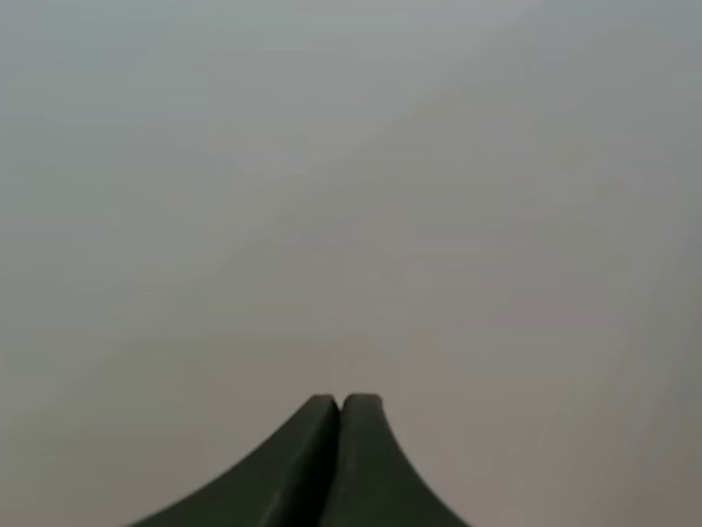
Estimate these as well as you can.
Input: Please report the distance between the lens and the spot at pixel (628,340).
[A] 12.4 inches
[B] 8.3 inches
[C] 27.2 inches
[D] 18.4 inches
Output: D
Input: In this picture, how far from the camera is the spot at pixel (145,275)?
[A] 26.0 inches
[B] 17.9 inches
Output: B
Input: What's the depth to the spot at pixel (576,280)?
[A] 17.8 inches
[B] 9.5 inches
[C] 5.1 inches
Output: A
